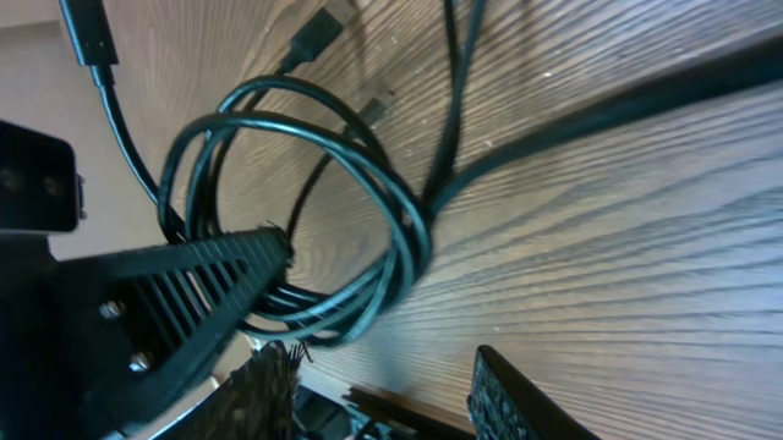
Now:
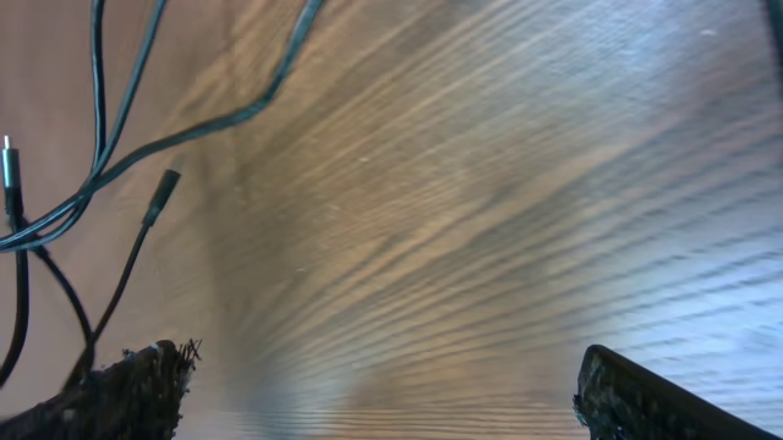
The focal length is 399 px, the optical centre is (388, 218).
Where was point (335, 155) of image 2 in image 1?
[498, 69]
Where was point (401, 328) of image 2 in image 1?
[572, 300]
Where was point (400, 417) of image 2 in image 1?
[550, 391]
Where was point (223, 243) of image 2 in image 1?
[333, 181]
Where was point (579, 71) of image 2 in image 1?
out of view
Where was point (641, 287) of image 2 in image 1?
out of view
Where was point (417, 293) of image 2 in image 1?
[608, 264]
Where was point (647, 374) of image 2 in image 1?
on the gripper
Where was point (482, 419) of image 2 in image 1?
[681, 423]
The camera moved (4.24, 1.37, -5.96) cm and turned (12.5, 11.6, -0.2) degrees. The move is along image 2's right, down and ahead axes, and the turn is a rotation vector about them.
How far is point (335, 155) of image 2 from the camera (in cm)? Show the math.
Same point in image 1: (498, 69)
Lens distortion: small
Corrected for the turn = (498, 69) rotated by (-12.5, -11.6, 0.2) degrees = (411, 166)
Disparity in x = 411 - 335 = 76 px
Pixels from centre = 411 - 388 = 23 px
Depth = (focal length * move right - pixels from centre * move ahead) / disparity = (399 * 4.24 - 23 * (-5.96)) / 76 = (1691.76 - (-137.08)) / 76 = 1828.84 / 76 = 24.1 cm
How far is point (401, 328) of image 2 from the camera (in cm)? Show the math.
Same point in image 1: (572, 300)
Lens distortion: small
Corrected for the turn = (572, 300) rotated by (-12.5, -11.6, 0.2) degrees = (490, 388)
Disparity in x = 490 - 401 = 89 px
Pixels from centre = 490 - 388 = 102 px
Depth = (focal length * move right - pixels from centre * move ahead) / disparity = (399 * 4.24 - 102 * (-5.96)) / 89 = (1691.76 - (-607.92)) / 89 = 2299.68 / 89 = 25.8 cm
